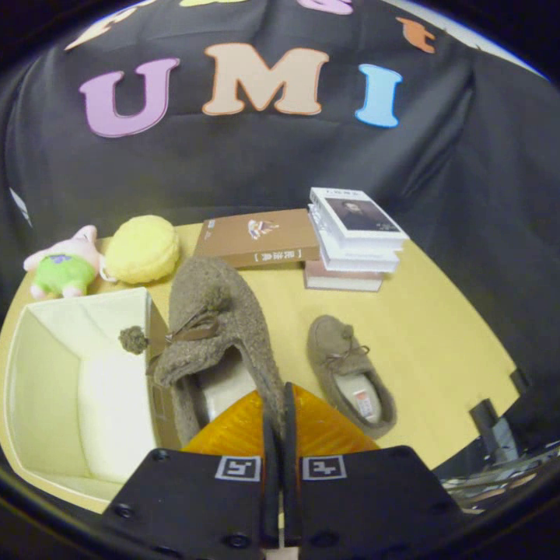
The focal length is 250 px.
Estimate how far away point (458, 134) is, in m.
0.69
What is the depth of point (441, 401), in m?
0.35
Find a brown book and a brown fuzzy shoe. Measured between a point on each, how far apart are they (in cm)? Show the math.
Brown book: pixel (264, 238), depth ≈ 55.2 cm
Brown fuzzy shoe: pixel (355, 390), depth ≈ 31.4 cm
Difference in the image plane ≈ 31.9 cm
Depth difference = 55.2 − 31.4 = 23.8 cm
Distance = √(difference in the image plane² + depth difference²) = √(31.9² + 23.8²) = 39.8 cm
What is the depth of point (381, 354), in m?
0.43
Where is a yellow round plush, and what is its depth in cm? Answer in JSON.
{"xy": [143, 246], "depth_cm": 43.9}
